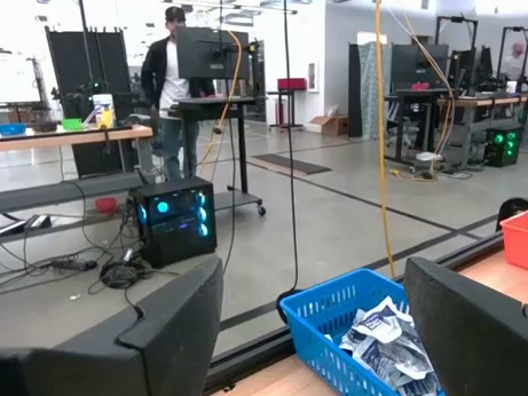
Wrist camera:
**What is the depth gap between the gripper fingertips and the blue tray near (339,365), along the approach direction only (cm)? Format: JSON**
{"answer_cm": 12.6}

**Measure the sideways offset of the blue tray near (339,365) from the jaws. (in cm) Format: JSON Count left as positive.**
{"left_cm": -3.6}

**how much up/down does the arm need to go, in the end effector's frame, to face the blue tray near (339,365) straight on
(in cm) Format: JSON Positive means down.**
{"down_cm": 15.5}

